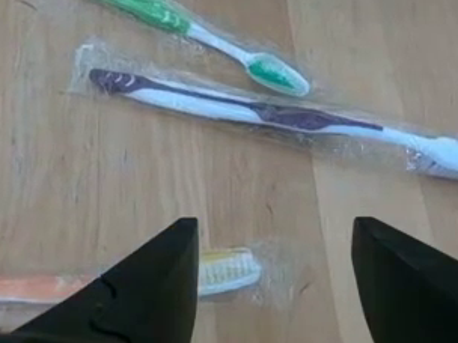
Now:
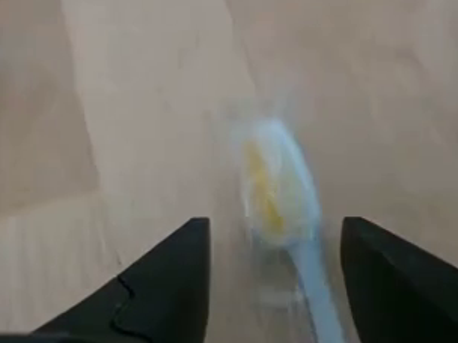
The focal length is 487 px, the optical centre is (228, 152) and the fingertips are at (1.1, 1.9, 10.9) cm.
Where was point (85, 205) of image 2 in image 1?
out of view
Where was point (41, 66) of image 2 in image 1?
[309, 260]
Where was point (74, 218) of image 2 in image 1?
out of view
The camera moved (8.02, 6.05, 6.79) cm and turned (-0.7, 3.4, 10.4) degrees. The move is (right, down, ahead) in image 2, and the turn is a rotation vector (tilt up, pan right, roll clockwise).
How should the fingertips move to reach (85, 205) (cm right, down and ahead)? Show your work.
Same point in image 1: out of view, so can't triangulate
Depth by eye ≈ 12.3 cm
Right of the camera = (x - centre x) · depth / focal length = (85 - 228) · 12.3 / 487 = -3.6 cm
Down from the camera = (y - centre y) · depth / focal length = (205 - 152) · 12.3 / 487 = 1.3 cm
From the fingertips = (right, down, depth) - fingertips = (-3.6, 1.3, 12.3) - (1.1, 1.9, 10.9) = (-4.7, -0.6, 1.4) cm
Between the fingers? maybe
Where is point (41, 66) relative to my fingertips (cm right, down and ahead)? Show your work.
Same point in image 1: (309, 260)
Lens distortion: small
Corrected for the turn = (309, 260) rotated by (0.7, -3.4, -10.4) degrees = (297, 239)
Shift in x = 297 - 41 = 256 px
Pixels from centre = 297 - 228 = 69 px
Depth = (focal length · move right - pixels from centre · move ahead) / shift = (487 · 8.02 - 69 · 6.79) / 256 = (3905.74 - 468.51) / 256 = 3437.23 / 256 = 13.4 cm
Right of the camera = (x - centre x) · depth / focal length = (41 - 228) · 13.4 / 487 = -5.1 cm
Down from the camera = (y - centre y) · depth / focal length = (66 - 152) · 13.4 / 487 = -2.4 cm
From the fingertips = (right, down, depth) - fingertips = (-5.1, -2.4, 13.4) - (1.1, 1.9, 10.9) = (-6.2, -4.3, 2.5) cm
Between the fingers? no
